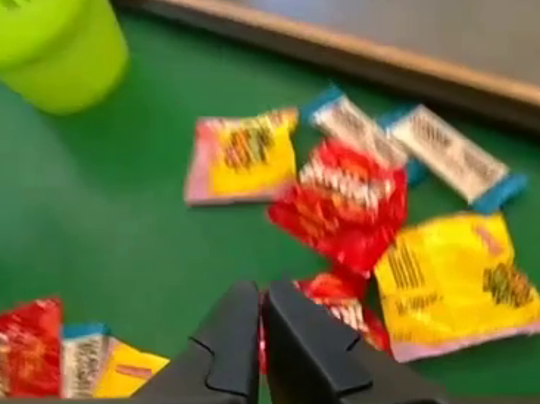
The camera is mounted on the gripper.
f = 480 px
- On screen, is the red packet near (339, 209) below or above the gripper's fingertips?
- Above.
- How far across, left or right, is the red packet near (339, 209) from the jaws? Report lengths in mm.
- Right 64 mm.
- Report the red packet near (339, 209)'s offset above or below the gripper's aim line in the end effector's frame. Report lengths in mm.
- Down 44 mm.
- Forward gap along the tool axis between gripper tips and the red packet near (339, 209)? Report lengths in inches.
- 7.3 in.
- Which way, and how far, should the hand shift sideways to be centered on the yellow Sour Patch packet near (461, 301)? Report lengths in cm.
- Right 11.8 cm.
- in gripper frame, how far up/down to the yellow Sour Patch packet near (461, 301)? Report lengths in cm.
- Down 7.6 cm.
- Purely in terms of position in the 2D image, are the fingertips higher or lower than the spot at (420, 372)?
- Higher.
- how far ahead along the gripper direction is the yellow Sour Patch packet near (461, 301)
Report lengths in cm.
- 12.6 cm.
